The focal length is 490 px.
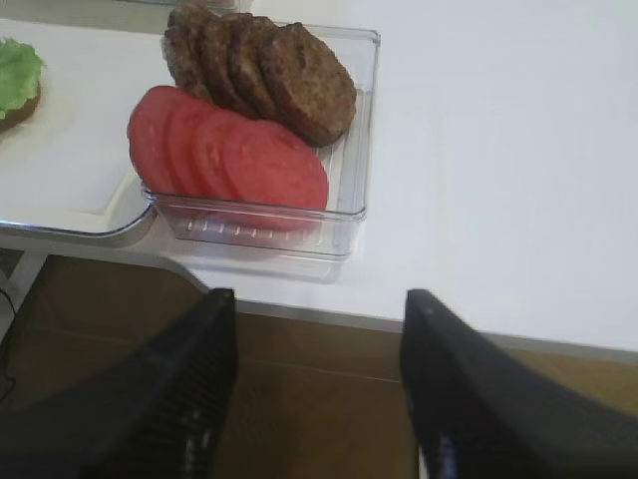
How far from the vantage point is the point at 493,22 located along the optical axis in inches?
19.09

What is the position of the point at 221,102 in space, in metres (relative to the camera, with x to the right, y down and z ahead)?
(-0.069, -0.084, 0.335)

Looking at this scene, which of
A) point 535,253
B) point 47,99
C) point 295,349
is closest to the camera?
point 535,253

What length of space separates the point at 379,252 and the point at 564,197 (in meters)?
0.145

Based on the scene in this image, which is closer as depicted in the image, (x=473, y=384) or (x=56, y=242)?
(x=473, y=384)

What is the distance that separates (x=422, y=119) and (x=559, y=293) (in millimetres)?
172

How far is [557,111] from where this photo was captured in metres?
0.407

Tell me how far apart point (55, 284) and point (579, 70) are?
1372 millimetres

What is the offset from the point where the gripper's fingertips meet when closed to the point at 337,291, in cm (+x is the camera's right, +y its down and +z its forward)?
(1.0, 1.7, 17.9)

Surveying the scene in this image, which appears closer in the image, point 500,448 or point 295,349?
point 500,448

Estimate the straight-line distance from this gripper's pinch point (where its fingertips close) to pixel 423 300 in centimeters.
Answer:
2.8

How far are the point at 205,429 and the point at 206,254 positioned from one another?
0.226m

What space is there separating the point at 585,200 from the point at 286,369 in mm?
996

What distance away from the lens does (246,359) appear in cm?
124.1

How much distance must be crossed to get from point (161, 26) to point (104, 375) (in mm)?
440

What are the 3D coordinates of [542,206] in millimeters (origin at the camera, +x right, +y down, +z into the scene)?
(156, -13, 346)

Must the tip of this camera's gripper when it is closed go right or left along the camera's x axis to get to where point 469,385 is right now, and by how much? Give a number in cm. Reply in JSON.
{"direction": "right", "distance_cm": 2.3}

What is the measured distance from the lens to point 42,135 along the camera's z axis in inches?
14.64

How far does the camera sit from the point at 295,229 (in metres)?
0.302

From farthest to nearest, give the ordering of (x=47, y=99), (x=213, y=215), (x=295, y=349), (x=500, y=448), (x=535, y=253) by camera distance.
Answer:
(x=295, y=349) > (x=47, y=99) > (x=535, y=253) > (x=213, y=215) > (x=500, y=448)

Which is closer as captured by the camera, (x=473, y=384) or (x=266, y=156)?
(x=473, y=384)

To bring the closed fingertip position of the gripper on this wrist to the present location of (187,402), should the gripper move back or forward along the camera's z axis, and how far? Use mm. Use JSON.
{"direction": "back", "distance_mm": 40}

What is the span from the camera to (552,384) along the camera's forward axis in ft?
0.247

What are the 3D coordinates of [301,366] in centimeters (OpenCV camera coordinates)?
(-5.1, 36.0, 123.2)

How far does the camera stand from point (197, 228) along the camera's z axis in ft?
1.019

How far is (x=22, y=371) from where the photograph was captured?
120.9cm

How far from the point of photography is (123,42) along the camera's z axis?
44.5 cm
